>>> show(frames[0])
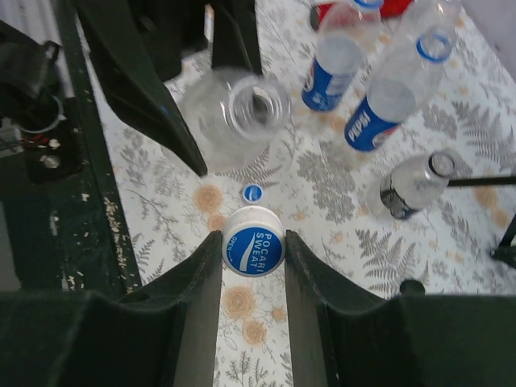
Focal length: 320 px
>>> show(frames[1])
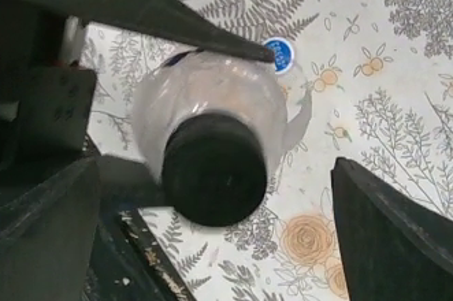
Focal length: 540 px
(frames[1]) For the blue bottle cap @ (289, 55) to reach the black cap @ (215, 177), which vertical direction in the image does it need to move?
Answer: down
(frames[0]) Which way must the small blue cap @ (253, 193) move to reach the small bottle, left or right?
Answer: right
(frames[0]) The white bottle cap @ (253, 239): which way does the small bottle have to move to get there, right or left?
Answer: left
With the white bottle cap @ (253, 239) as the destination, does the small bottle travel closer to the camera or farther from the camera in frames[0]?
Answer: closer
